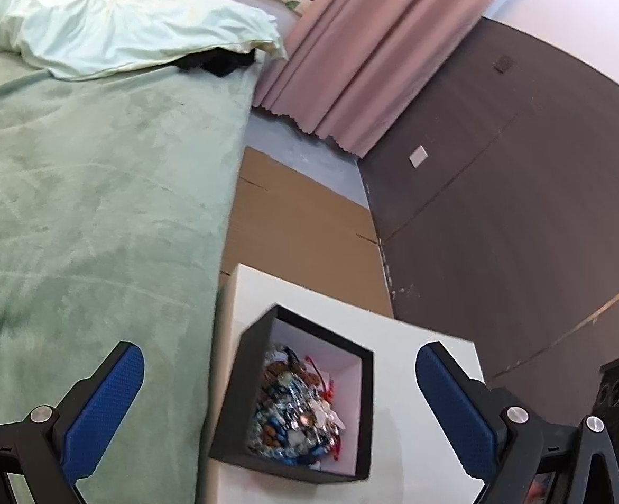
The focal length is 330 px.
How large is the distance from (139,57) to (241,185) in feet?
2.416

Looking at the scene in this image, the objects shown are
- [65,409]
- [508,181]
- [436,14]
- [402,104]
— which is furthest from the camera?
[402,104]

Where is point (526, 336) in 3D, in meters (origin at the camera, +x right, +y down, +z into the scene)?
(0.597, 0.228, 0.723)

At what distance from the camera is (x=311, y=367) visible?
29.8 cm

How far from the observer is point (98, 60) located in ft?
1.196

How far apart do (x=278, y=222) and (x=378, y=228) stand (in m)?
0.561

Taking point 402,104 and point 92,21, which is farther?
point 402,104

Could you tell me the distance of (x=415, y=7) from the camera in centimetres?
114.9

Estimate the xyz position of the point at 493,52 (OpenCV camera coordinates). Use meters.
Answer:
(0.883, -0.909, 1.125)

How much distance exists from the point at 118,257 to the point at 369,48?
4.909 feet

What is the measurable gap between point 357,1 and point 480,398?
1572 millimetres

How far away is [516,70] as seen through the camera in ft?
3.248

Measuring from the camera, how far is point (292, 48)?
130.2 cm

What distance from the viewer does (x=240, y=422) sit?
0.182m

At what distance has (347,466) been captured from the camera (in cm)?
21.6

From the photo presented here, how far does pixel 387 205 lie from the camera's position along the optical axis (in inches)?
59.53

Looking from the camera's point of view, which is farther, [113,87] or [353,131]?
[353,131]

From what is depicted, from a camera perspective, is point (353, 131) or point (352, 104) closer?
point (352, 104)

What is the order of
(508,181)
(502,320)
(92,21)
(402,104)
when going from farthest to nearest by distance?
(402,104) → (508,181) → (502,320) → (92,21)

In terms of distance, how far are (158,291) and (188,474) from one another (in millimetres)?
153

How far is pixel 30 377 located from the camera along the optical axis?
14.8cm

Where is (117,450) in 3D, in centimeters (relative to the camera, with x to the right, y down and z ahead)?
(-12.5, 13.5, 16.0)

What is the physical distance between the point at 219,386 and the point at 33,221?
0.218m
